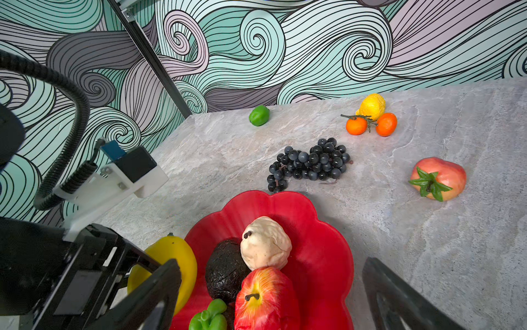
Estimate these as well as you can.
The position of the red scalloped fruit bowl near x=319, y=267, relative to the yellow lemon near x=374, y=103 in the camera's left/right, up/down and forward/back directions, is 0.163 m left, 0.246 m down and 0.161 m back.
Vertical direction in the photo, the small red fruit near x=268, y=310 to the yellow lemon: up.
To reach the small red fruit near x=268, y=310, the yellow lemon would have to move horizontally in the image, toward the left.
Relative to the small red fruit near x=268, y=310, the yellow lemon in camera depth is farther.
